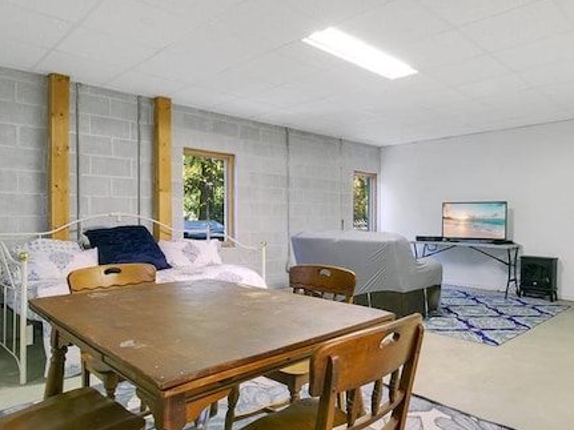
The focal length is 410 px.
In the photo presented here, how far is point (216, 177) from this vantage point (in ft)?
17.9

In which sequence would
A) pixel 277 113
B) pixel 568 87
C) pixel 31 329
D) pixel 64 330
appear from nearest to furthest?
1. pixel 64 330
2. pixel 31 329
3. pixel 568 87
4. pixel 277 113

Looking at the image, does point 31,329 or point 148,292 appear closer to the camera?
point 148,292

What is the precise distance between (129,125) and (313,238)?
2334 millimetres

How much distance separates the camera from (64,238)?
3949mm

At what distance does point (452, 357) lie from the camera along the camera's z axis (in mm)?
3130

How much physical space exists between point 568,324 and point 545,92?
96.7 inches

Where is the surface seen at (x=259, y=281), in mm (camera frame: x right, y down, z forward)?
(-246, 610, 3723)

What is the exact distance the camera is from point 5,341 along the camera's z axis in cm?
341

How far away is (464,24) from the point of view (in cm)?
276

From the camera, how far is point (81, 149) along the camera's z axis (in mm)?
4164

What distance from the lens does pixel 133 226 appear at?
4.11 m

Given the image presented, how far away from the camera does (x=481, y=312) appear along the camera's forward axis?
4618 millimetres

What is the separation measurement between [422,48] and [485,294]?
394 centimetres

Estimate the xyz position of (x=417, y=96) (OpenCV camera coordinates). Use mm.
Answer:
(1441, -1297, 4438)

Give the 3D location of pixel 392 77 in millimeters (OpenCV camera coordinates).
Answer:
(1011, -1305, 3878)

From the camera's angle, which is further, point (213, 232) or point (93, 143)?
point (213, 232)

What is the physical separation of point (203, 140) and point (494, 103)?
11.4ft

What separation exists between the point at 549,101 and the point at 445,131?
1730 millimetres

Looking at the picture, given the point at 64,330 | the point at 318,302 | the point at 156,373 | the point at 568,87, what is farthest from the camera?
the point at 568,87

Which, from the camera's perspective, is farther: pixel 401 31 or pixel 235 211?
pixel 235 211

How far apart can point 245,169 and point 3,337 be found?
10.4 feet

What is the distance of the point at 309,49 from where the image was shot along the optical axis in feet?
10.7
